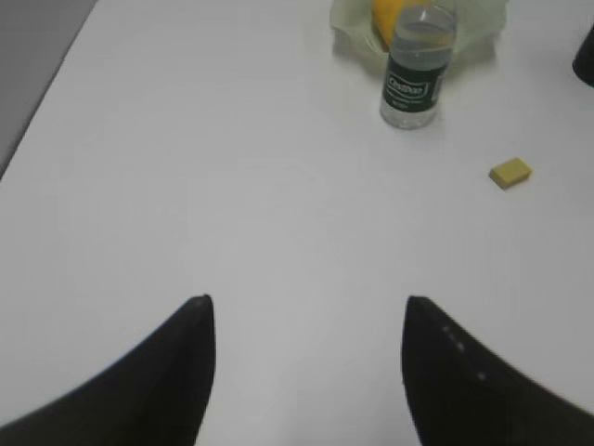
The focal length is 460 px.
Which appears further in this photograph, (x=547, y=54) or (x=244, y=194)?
(x=547, y=54)

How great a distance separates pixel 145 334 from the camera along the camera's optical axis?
357 millimetres

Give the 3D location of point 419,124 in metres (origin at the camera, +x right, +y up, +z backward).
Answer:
(0.127, 0.085, -0.476)

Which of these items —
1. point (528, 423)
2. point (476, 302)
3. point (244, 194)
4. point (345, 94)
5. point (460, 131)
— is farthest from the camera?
point (345, 94)

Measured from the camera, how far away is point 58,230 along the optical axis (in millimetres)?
417

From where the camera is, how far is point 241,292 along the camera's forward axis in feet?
1.233

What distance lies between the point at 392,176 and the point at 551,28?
1.094 feet

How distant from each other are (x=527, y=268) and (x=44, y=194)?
1.453ft

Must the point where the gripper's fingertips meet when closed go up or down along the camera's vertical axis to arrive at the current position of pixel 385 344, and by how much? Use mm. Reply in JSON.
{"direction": "down", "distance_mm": 73}

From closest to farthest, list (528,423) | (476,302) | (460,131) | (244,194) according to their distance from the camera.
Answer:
1. (528,423)
2. (476,302)
3. (244,194)
4. (460,131)

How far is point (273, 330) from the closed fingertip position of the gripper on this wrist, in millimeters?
245

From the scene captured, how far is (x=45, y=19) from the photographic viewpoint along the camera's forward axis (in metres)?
0.535

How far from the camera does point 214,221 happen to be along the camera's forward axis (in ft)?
1.375

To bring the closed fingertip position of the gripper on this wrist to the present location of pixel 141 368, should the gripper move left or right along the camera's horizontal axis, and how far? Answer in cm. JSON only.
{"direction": "left", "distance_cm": 3.0}

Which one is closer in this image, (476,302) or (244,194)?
(476,302)

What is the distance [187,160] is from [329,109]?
0.165 metres

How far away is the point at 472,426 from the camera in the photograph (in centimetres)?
7.6

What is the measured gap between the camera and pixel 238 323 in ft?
1.182

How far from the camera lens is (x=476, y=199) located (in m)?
0.426

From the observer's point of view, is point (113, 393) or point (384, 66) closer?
point (113, 393)

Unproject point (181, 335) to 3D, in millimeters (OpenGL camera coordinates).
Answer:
(-24, -27, -94)

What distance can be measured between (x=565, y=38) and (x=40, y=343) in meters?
0.654

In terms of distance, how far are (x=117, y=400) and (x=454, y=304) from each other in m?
0.333

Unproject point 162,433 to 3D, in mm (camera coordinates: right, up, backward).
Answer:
(-24, -41, -82)

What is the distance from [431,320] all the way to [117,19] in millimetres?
651

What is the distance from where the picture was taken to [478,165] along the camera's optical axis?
17.73 inches

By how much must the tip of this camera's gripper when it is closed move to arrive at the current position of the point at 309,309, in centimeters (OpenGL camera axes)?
(0.8, -5.1, -24.5)
